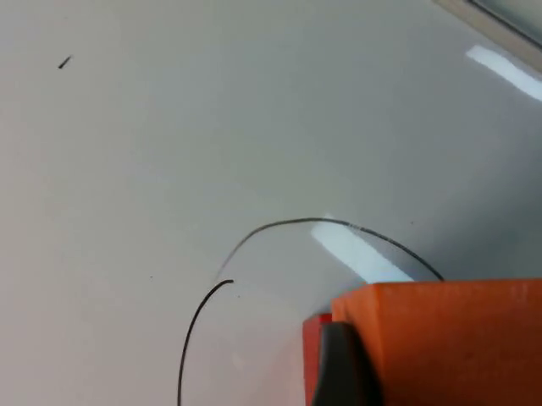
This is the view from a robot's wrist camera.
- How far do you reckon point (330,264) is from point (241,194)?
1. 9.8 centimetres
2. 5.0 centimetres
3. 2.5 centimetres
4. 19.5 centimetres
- 2.
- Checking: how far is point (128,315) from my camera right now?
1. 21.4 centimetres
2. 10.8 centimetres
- 1.
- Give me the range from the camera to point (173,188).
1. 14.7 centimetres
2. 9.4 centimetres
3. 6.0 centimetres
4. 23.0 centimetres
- 4.
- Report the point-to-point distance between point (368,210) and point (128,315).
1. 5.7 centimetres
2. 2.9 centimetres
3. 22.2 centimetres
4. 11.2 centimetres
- 4.
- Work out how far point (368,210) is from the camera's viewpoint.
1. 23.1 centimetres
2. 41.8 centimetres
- 1.
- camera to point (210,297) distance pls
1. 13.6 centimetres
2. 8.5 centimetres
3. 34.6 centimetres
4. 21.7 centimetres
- 4.
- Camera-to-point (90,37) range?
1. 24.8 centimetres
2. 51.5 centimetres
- 1.
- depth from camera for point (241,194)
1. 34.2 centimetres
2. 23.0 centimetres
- 2.
